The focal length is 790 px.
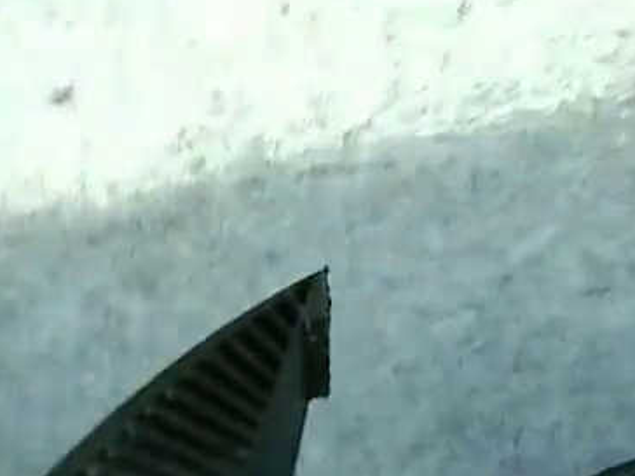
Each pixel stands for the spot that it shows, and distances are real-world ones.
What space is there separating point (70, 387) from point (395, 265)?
0.102 meters

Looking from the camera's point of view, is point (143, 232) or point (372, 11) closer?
point (372, 11)

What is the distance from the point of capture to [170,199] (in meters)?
0.214

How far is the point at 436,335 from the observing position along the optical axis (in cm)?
21.6

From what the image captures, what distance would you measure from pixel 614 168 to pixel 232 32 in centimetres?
10.2

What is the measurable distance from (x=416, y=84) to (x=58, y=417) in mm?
143

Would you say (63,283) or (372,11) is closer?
(372,11)

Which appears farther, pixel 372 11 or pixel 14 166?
pixel 14 166

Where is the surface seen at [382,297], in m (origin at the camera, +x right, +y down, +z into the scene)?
(0.018, 0.016, 0.214)

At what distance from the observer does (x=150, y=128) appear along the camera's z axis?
209 millimetres

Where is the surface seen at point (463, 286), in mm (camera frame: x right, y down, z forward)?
(39, 13, 210)

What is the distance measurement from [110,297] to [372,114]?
0.090 m

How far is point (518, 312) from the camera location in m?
0.210

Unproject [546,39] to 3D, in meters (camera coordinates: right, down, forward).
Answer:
(0.056, -0.049, 0.187)

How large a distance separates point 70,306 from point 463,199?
114 millimetres

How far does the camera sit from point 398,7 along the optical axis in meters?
0.190

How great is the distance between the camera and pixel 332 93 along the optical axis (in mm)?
199

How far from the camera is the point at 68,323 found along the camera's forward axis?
230mm

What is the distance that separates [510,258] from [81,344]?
0.404 ft

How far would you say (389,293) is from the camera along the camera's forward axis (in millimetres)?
213

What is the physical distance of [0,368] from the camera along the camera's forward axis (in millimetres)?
238
